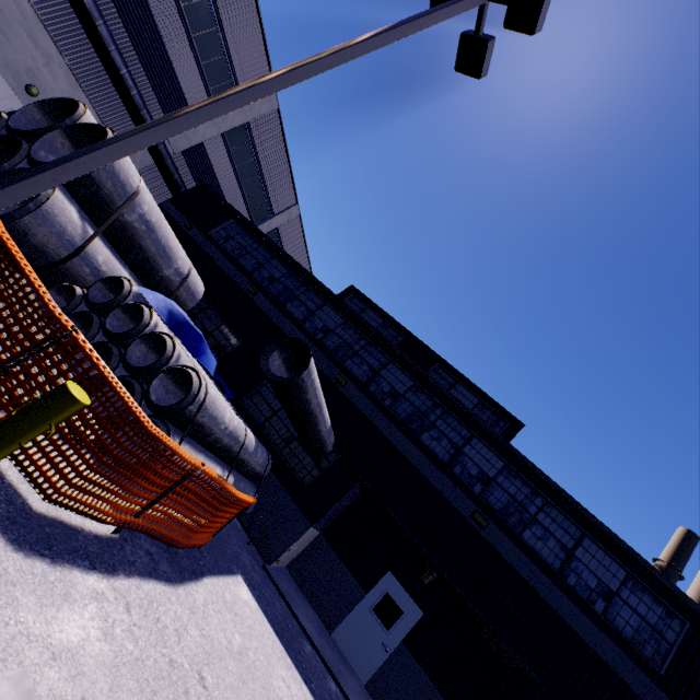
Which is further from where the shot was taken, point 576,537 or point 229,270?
point 229,270

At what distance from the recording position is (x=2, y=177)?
8.00 m

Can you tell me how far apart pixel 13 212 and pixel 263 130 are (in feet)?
65.5

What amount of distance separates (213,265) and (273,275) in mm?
2947

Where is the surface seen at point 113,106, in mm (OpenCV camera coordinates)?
(-11787, -12114, 17422)

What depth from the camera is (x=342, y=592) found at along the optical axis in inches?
436

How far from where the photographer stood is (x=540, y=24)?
20.1ft

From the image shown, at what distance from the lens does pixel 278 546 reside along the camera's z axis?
10.1 meters

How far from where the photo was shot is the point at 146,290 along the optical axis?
8328 mm

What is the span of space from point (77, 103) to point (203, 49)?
41.1ft

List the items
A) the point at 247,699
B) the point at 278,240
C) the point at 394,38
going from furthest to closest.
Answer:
the point at 278,240
the point at 394,38
the point at 247,699

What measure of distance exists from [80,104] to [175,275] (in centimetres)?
498

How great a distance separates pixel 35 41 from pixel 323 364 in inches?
709

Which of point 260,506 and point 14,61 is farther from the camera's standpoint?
point 14,61

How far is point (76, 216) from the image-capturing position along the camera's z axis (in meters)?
8.17

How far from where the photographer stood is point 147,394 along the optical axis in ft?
21.4

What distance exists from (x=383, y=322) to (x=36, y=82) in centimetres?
1864

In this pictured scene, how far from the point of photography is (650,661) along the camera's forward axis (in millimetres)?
8500

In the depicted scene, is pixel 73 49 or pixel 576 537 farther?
pixel 73 49

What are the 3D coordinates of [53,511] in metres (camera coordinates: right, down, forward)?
(-3.14, 1.71, 3.70)

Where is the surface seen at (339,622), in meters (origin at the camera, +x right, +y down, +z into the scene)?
(-0.32, 8.32, 10.67)

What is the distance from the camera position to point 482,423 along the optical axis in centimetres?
1153

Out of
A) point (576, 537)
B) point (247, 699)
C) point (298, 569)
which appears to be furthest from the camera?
point (298, 569)
